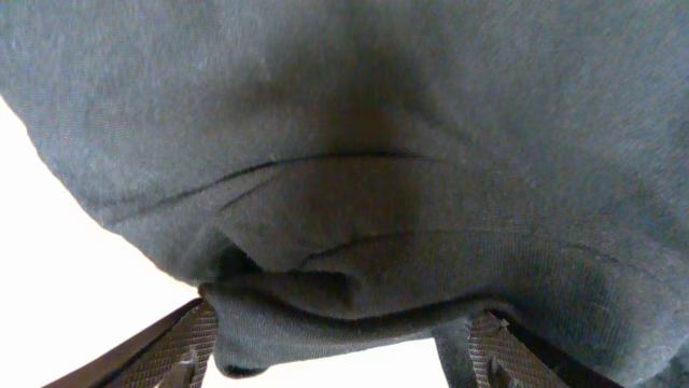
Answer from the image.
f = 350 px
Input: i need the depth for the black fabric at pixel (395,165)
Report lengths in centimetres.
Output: roughly 8.6 centimetres
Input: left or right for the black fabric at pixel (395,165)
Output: right
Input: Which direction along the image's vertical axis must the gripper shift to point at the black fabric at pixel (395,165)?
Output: up
